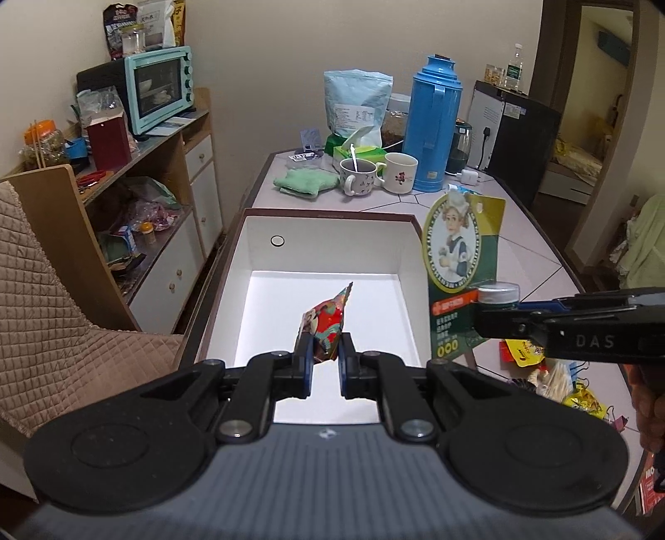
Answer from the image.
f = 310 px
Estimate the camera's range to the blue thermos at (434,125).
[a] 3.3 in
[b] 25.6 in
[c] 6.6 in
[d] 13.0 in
b
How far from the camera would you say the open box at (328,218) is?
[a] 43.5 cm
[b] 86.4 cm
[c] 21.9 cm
a
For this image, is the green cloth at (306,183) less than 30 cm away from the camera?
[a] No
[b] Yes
a
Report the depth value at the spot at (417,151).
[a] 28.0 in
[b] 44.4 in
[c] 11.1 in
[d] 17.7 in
a
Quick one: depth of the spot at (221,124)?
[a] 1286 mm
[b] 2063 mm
a
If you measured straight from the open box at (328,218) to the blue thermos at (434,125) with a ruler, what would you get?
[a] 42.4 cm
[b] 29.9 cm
a
